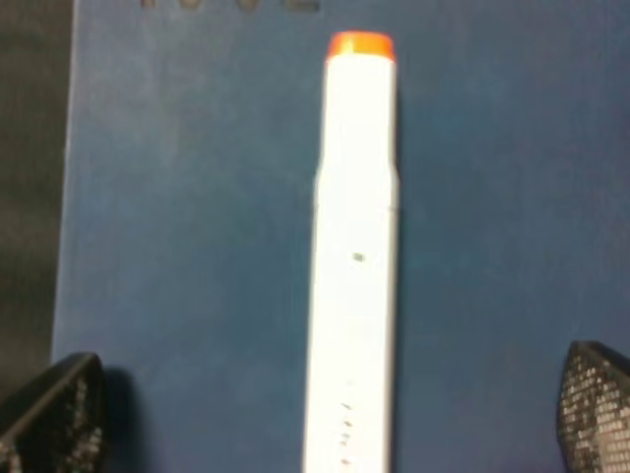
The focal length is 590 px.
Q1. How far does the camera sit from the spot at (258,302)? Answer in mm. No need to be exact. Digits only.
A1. 123

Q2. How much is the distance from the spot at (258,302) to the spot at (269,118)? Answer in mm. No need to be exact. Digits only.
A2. 39

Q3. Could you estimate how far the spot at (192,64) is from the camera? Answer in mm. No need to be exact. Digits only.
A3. 129

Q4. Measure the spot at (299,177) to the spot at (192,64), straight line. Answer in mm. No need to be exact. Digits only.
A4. 34

